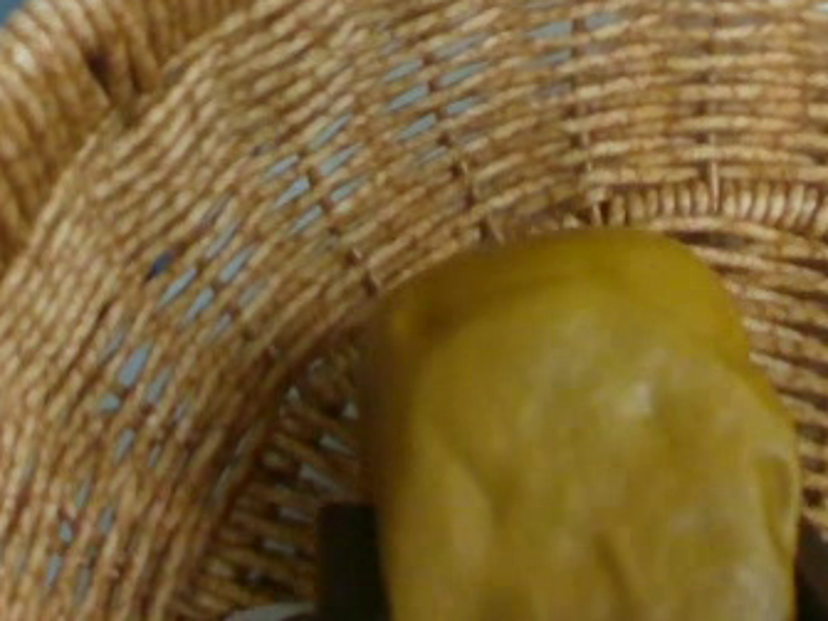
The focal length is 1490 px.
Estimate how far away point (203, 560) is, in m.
0.218
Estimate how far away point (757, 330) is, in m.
0.230
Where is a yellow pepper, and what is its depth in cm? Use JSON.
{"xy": [589, 505], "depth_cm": 15.1}
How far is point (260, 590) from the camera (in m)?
0.218
